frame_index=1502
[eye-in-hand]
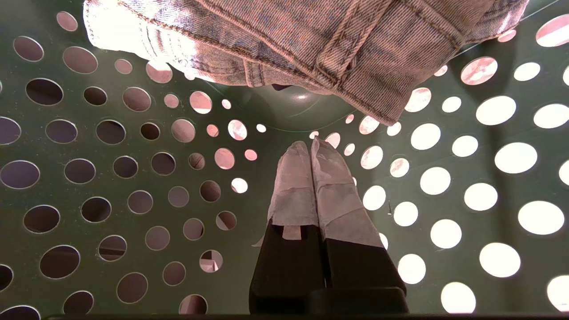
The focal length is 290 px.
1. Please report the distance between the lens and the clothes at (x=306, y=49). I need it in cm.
10.5
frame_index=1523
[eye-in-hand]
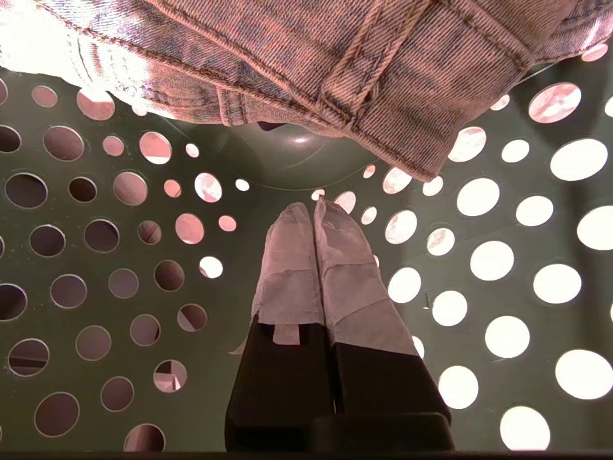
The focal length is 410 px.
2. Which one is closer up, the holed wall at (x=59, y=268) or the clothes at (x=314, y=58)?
clothes
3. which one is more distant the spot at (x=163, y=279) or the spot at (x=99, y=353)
spot at (x=163, y=279)
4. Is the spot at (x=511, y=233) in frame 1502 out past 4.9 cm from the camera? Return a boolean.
true
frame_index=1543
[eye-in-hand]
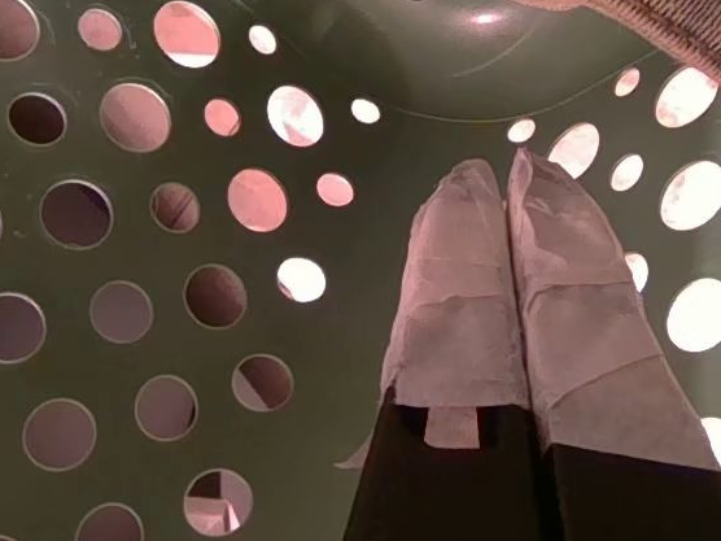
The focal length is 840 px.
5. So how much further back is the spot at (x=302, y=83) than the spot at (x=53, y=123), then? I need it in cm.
4.6
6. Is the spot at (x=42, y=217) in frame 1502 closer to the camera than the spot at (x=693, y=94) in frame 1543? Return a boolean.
true
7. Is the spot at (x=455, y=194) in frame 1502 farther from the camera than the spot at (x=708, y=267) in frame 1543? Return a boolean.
false
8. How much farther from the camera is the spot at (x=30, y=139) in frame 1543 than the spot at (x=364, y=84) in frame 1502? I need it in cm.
9.0
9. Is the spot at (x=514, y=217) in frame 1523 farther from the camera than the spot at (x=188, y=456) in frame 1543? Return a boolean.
false
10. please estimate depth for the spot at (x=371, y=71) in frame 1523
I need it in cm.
10.2
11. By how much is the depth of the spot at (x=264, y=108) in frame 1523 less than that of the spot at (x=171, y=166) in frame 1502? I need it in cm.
3.8
